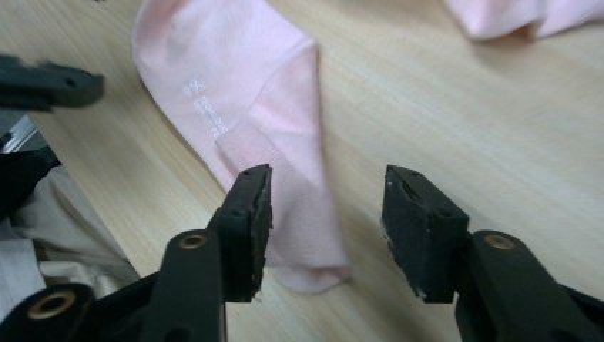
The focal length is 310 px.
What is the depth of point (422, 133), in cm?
12.9
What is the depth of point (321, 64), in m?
0.150
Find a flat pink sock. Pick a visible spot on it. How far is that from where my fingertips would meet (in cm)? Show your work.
Where the fingertips would meet: at (326, 188), depth ≈ 11.2 cm
Flat pink sock: at (248, 121), depth ≈ 14.3 cm
Forward = object depth - fingertip depth = 14.3 - 11.2 = 3.1 cm
Right of the fingertips ≈ -3.3 cm
Down from the fingertips ≈ -2.9 cm
Distance = √(forward² + right² + down²) = √(3.1² + (-3.3)² + (-2.9)²) = 5.4 cm
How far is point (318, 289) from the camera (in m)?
0.122
